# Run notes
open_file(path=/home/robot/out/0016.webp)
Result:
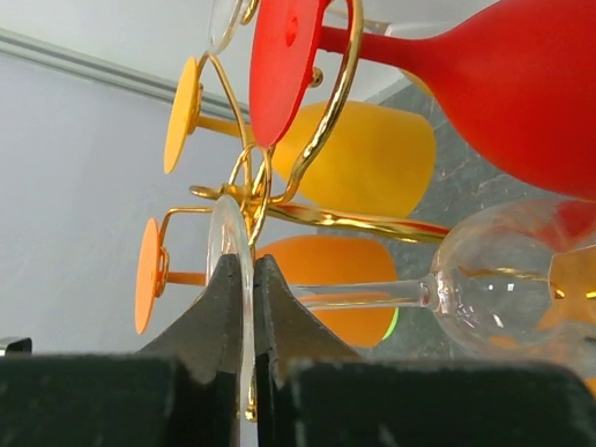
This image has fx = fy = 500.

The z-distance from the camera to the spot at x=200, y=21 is 0.66 meters.
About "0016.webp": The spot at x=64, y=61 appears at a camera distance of 0.76 meters.
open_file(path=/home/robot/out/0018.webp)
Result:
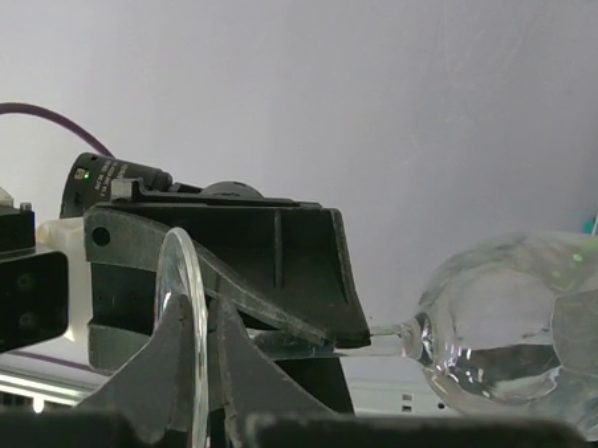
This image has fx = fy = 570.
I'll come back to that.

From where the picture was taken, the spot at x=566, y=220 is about 0.82 meters away.
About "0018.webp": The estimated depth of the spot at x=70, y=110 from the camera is 0.80 meters.
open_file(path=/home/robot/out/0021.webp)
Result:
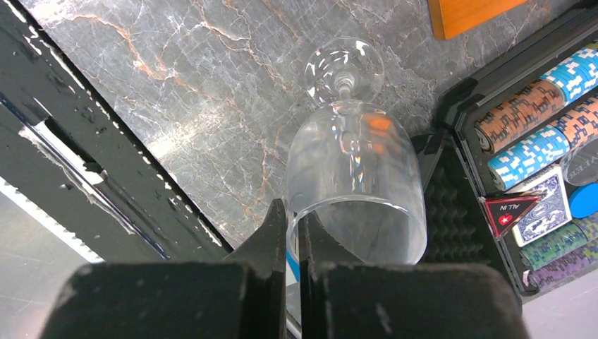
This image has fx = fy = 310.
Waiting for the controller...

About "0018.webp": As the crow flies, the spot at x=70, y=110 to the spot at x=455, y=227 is 0.57 meters.
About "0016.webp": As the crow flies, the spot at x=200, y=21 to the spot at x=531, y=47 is 0.58 meters.
